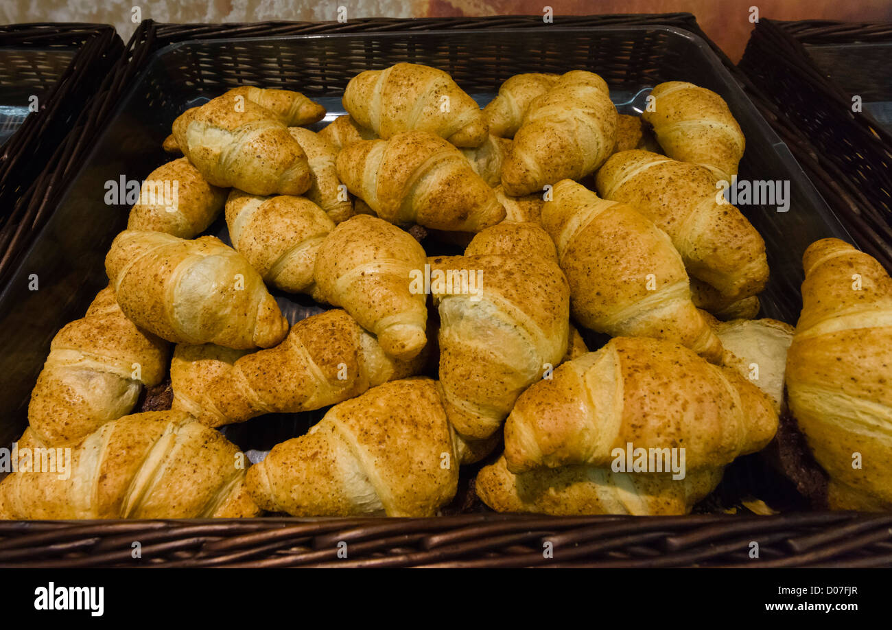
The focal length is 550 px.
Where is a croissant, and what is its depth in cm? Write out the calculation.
Pixel: (636, 410)
Edges: (508, 418), (770, 401)
Apparent size = sqrt((770 - 508)**2 + (418 - 401)**2) = 263 px
Real size ~ 13.5 cm
Distance from the camera = focal length * real size / apparent size = 550 * 13.5 / 263 = 28.2 cm
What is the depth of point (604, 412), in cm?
28.3
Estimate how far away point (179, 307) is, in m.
0.33
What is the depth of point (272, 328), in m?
0.35
